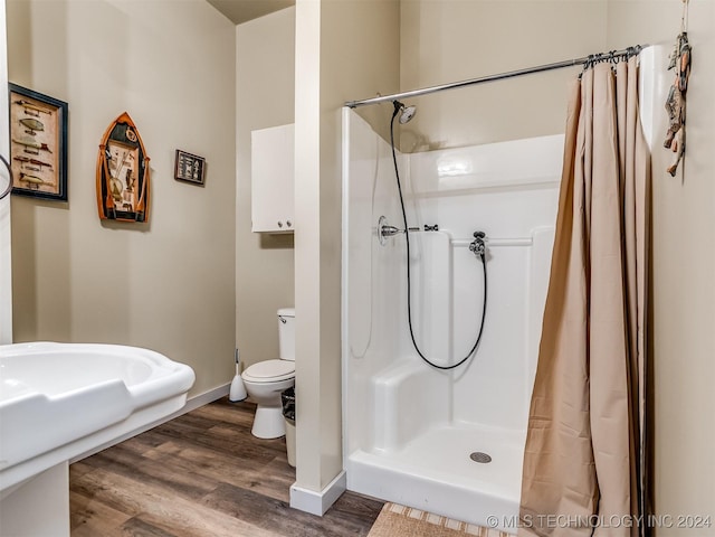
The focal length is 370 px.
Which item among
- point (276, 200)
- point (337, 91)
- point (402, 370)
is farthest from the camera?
point (276, 200)

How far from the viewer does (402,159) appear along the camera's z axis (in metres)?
2.47

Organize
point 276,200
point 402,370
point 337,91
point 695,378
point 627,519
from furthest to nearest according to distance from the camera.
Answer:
1. point 276,200
2. point 402,370
3. point 337,91
4. point 627,519
5. point 695,378

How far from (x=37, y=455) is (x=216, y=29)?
3171 mm

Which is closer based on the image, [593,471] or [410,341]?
[593,471]

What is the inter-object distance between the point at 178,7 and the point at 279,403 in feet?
9.04

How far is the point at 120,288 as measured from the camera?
224 cm

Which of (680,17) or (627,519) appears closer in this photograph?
(680,17)

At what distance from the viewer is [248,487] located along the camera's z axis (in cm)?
179

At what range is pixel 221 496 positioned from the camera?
1.72 meters

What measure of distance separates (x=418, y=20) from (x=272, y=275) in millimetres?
2094

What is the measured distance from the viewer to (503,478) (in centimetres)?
174

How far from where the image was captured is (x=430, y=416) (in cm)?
225

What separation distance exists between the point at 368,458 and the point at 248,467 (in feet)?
2.25

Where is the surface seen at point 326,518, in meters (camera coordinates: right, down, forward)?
(-0.13, 1.05, 1.57)

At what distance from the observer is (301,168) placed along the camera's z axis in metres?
1.62

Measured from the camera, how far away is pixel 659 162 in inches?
44.5

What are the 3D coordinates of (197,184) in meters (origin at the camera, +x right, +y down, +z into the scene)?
(-1.18, -0.62, 2.75)

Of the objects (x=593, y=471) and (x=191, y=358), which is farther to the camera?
(x=191, y=358)

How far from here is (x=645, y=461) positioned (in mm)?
1239

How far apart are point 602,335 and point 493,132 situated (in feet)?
4.93

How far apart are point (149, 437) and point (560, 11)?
354cm

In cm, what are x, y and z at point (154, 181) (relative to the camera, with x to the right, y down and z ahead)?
(-134, -57, 246)
